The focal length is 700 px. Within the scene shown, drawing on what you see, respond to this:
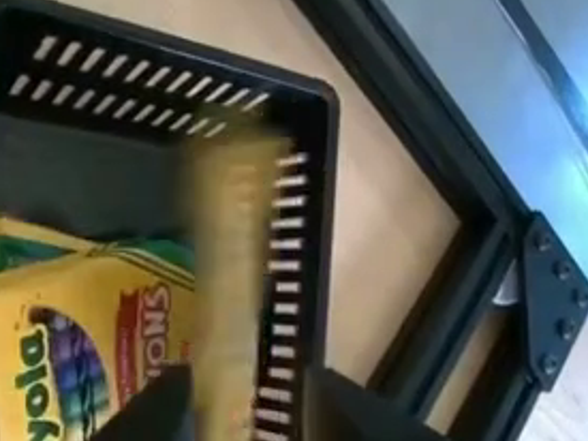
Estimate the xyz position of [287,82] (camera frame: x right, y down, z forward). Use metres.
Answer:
(-0.003, -0.041, 0.217)

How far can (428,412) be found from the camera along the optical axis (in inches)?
11.68

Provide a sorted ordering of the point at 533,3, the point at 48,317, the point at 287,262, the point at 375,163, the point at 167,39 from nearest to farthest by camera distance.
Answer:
the point at 48,317, the point at 167,39, the point at 287,262, the point at 375,163, the point at 533,3

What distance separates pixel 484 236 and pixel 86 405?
0.21 metres

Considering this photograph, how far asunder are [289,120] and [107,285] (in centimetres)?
8.7

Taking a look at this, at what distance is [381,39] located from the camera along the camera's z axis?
29.5cm

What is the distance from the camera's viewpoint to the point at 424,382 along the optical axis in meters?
0.30

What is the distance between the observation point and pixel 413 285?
321 millimetres

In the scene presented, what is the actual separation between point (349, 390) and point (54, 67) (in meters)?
0.14

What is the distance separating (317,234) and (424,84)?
117 mm

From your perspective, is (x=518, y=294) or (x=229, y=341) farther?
(x=518, y=294)

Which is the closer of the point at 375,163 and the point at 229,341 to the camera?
the point at 229,341

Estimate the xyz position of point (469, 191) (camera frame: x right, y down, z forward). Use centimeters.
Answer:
(7.6, -1.2, 32.7)

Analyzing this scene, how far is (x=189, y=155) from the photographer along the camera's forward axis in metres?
0.25

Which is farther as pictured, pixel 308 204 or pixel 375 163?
pixel 375 163

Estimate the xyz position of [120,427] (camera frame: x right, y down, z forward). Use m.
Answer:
(-0.020, 0.024, 0.078)

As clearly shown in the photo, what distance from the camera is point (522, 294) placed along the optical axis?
0.33 meters

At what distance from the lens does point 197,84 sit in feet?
0.70

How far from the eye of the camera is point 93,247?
0.18 m

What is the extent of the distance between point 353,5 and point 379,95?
40 mm

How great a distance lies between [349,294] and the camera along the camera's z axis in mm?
298

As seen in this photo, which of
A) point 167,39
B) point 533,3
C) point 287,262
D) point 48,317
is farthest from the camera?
point 533,3
